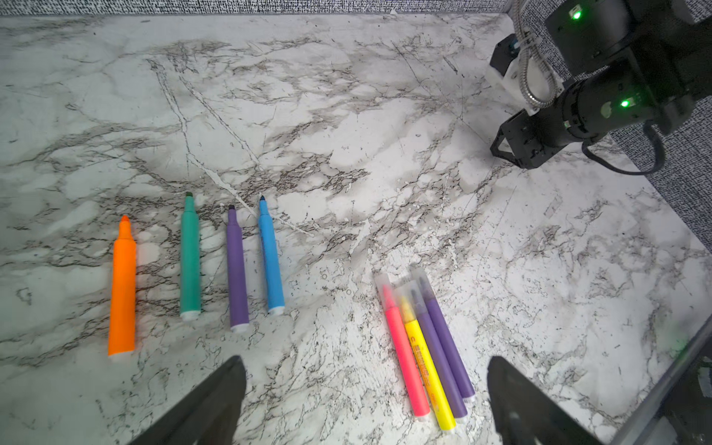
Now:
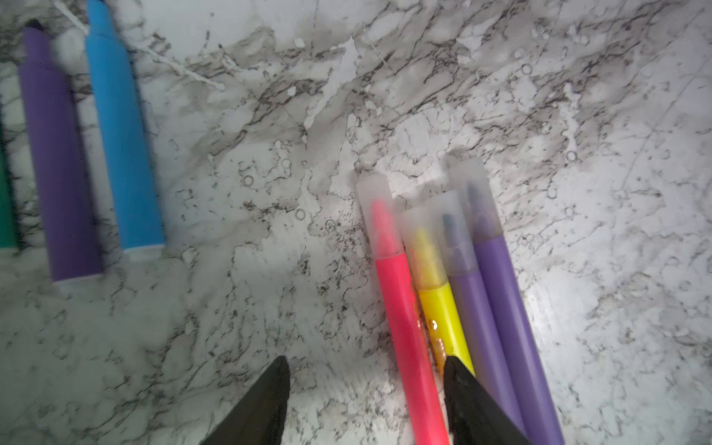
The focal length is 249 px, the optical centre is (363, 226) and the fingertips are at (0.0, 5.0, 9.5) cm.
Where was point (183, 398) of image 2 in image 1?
[287, 397]
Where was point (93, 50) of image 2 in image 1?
[263, 220]
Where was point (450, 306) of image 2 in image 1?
[418, 330]
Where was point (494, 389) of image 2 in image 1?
[442, 369]
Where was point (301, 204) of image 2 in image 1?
[349, 287]
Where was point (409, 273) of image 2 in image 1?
[400, 316]
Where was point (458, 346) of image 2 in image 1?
[425, 350]
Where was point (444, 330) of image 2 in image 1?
[418, 341]
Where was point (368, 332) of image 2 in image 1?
[383, 349]
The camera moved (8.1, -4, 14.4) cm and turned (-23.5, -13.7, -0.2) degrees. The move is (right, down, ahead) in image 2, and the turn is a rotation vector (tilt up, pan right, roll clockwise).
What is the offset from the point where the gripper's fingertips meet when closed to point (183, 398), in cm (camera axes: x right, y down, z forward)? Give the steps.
Match in image 1: (287, 397)
Lens distortion: small
Corrected for the turn = (287, 397) rotated by (23.5, 13.7, 0.2) degrees = (356, 270)
Disparity in x = 356 - 183 = 173 px
Pixels from centre = 356 - 363 = -7 px
Depth = (focal length * move right - pixels from centre * move ahead) / disparity = (249 * 8.1 - (-7) * 14.4) / 173 = (2016.9 - (-100.8)) / 173 = 2117.7 / 173 = 12.2 cm
Right of the camera ~ -8.9 cm
Down from the camera ~ 7.9 cm
Offset = (right, down, depth) - fingertips = (-8.9, 7.9, 12.2) - (0.0, 5.0, 9.5) = (-8.9, 2.9, 2.7) cm
Would the fingertips close on that exact spot? no
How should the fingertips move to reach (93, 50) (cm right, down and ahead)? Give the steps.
Match in image 1: (263, 220)
Lens distortion: small
Corrected for the turn = (263, 220) rotated by (23.5, 13.7, 0.2) degrees = (322, 114)
Disparity in x = 322 - 93 = 229 px
Pixels from centre = 322 - 363 = -41 px
Depth = (focal length * move right - pixels from centre * move ahead) / disparity = (249 * 8.1 - (-41) * 14.4) / 229 = (2016.9 - (-590.4)) / 229 = 2607.3 / 229 = 11.4 cm
Right of the camera ~ -12.4 cm
Down from the camera ~ -7.5 cm
Offset = (right, down, depth) - fingertips = (-12.4, -7.5, 11.4) - (0.0, 5.0, 9.5) = (-12.4, -12.5, 1.9) cm
Would the fingertips close on that exact spot? no
